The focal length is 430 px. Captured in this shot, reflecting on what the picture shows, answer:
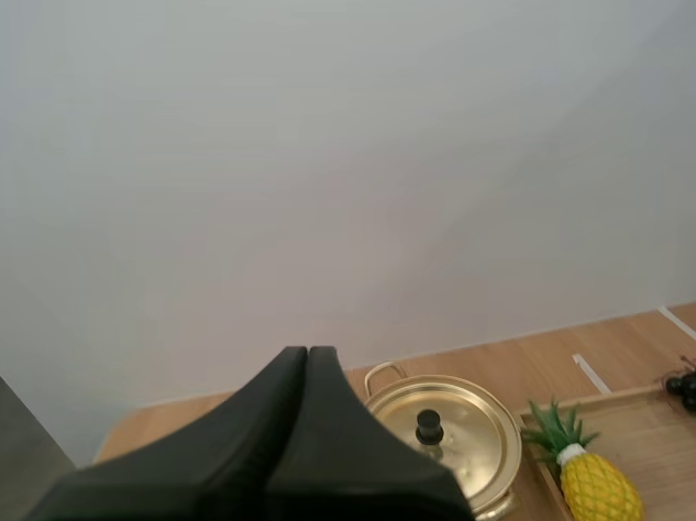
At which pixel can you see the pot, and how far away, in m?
(457, 438), 0.423 m

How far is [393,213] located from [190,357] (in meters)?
0.350

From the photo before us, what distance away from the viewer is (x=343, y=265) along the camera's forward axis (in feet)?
1.824

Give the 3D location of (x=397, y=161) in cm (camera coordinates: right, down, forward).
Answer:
(5.7, -11.5, 49.5)

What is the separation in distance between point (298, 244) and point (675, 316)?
1.823 feet

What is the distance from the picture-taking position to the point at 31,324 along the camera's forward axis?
0.563 meters

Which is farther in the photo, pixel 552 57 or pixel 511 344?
pixel 511 344

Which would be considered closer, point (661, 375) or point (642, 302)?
point (661, 375)

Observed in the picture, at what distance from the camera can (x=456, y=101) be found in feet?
1.533

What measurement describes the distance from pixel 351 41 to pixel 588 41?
255 millimetres

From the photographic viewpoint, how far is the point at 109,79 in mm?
430

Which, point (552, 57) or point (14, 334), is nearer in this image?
point (552, 57)

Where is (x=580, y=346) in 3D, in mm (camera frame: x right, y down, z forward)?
(328, 122, 595)

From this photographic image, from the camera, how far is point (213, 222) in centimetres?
51.3

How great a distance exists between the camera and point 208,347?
60.3 cm

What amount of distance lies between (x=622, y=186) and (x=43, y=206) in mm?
699

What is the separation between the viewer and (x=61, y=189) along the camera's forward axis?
0.480 m

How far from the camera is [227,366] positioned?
24.49 inches
